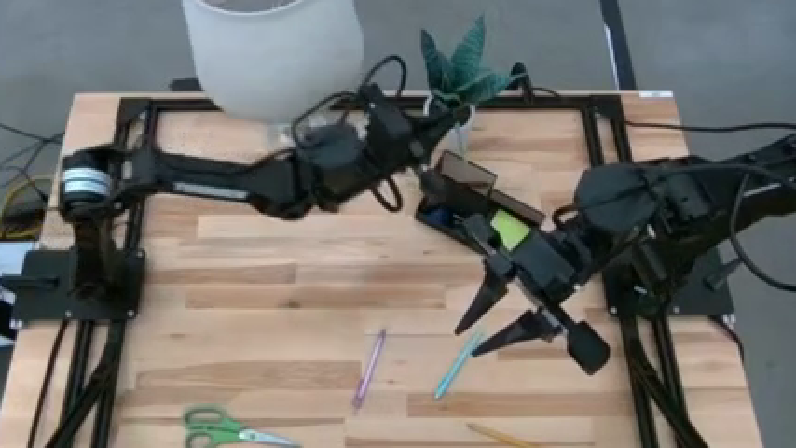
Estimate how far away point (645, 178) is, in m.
0.50
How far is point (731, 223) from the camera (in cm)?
77.8
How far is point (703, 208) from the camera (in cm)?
54.7
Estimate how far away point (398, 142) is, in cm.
73.6
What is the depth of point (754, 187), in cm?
58.3
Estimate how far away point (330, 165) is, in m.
0.70
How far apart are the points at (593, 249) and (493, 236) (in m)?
0.09
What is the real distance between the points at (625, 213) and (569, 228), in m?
0.09
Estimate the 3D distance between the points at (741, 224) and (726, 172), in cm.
23.1
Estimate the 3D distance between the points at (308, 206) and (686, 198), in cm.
43.1
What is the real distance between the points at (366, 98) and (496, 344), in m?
0.39
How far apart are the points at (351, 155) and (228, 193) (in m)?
0.17
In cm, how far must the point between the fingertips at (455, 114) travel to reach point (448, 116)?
1.5
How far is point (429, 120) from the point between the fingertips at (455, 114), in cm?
4.1
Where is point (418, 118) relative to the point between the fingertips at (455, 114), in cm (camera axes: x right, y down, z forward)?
-5.3, 0.7, -1.5
